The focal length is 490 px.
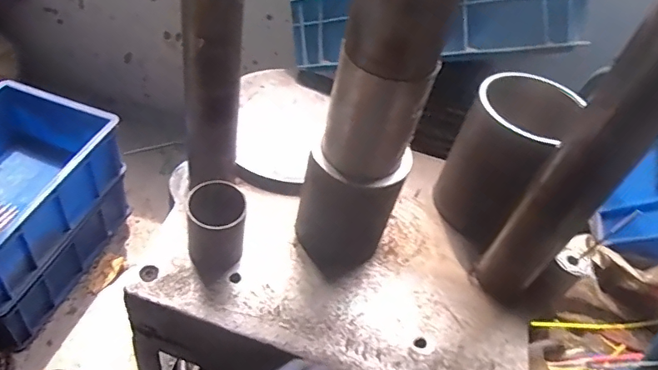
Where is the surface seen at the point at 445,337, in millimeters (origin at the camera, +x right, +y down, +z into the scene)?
(129, 172, 590)

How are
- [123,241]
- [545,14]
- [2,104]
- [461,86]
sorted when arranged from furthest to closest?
[123,241], [2,104], [461,86], [545,14]

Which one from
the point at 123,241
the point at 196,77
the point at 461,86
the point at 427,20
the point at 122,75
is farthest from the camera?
the point at 122,75

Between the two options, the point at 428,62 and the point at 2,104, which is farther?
the point at 2,104

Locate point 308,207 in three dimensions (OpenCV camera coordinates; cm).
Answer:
(-2.6, 2.7, 60.4)

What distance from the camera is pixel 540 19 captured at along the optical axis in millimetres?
706

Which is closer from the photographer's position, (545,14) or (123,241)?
(545,14)

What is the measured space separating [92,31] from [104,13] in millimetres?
73

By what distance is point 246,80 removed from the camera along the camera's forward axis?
830mm

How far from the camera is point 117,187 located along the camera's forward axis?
1.04 metres

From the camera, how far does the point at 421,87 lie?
464 mm

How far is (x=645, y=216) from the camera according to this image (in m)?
0.79

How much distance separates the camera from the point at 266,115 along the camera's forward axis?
0.79 m

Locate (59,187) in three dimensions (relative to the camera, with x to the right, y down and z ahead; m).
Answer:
(-0.483, 0.004, 0.841)

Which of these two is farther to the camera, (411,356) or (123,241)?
(123,241)

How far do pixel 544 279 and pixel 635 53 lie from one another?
11.27 inches

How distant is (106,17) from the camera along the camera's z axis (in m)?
1.20

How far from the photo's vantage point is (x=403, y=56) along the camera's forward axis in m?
0.42

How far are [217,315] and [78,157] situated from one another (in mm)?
501

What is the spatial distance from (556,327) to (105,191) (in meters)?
0.85

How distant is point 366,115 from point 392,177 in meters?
0.09

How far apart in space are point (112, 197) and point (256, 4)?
0.53m

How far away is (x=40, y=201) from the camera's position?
0.81 meters
